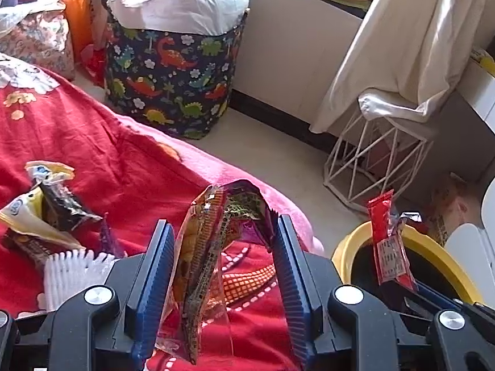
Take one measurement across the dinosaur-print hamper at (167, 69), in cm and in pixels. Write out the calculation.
Actual size ≈ 48.7 cm
Edges: (106, 63), (232, 76)
Apparent size = √((232 - 106)² + (76 - 63)²) = 127 px
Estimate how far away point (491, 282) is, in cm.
55.5
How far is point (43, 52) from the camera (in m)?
1.210
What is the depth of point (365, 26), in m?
1.138
